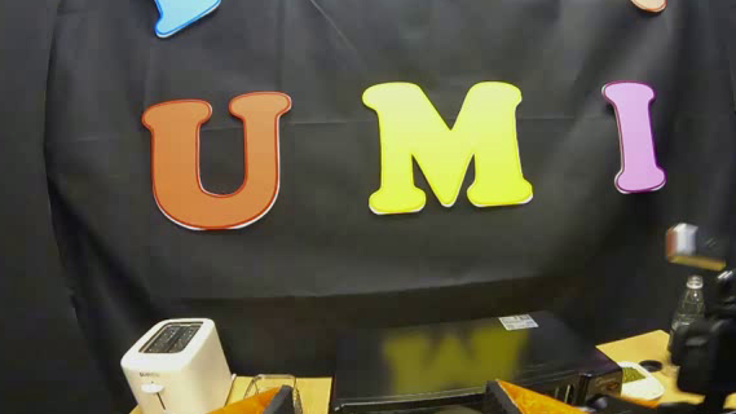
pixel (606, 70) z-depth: 774 mm.
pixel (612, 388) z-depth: 343 mm.
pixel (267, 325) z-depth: 737 mm.
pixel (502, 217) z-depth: 768 mm.
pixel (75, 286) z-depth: 713 mm.
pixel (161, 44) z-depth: 732 mm.
